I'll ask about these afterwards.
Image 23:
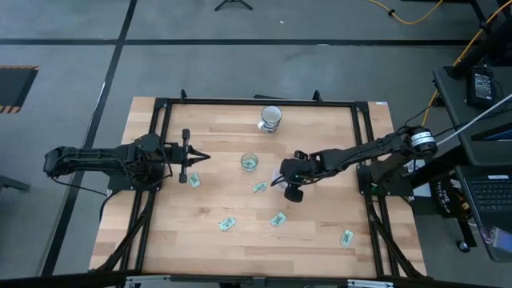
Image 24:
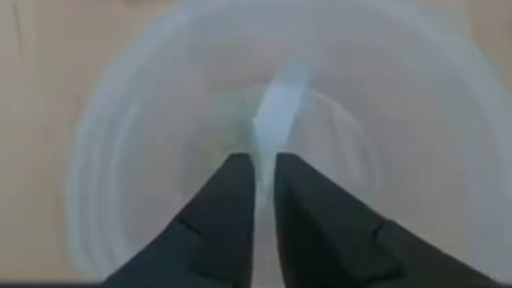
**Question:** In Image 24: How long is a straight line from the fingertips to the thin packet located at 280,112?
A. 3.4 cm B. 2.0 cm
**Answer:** A

